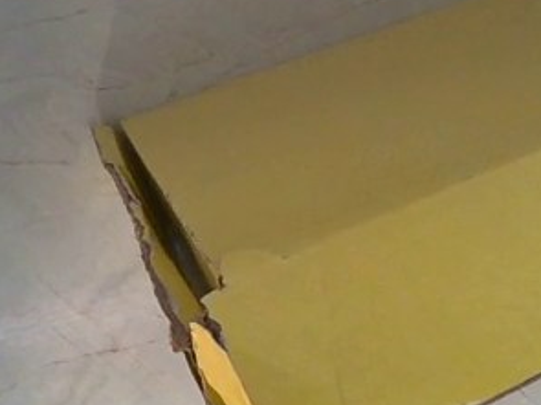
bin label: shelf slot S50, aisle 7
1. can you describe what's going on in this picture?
a yellow cardboard box is sitting on a pale, marbled-looking surface with thin lines running through it. one end of the box looks torn and rough, with brown cardboard showing along the edge. the shot is close up, so the box runs out of the frame on the right.
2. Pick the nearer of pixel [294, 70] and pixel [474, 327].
Pixel [474, 327].
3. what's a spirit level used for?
it's used to check whether a surface is perfectly horizontal or vertical.
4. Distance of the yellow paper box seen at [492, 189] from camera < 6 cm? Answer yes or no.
No.
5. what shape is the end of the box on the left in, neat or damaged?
it's damaged, with a ragged, torn edge.
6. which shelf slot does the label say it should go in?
it should go in slot S50.
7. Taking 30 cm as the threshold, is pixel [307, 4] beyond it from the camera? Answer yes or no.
No.
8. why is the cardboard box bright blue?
it's not blue, it's yellow
